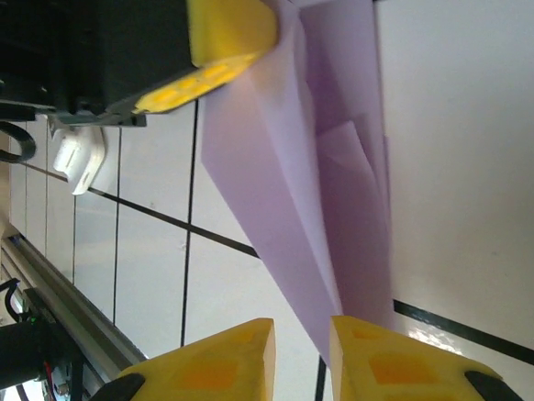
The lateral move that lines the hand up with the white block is 17 centimeters left.
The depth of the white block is 28 centimeters.
